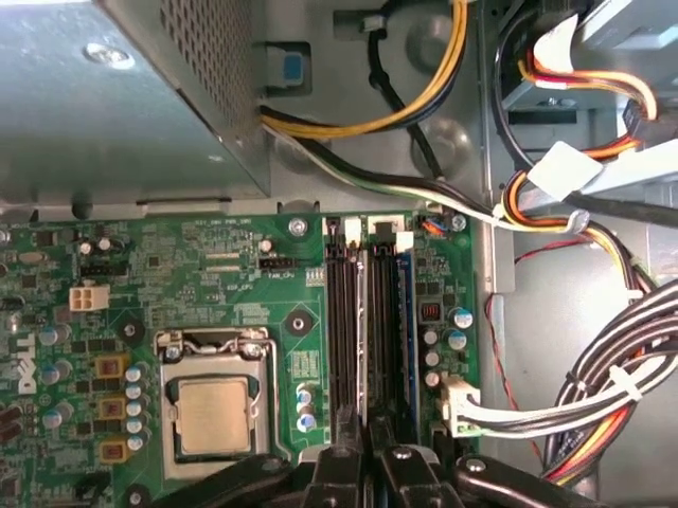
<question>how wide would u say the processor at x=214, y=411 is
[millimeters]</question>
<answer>32 millimeters.</answer>
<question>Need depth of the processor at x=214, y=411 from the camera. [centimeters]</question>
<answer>18.2 centimeters.</answer>
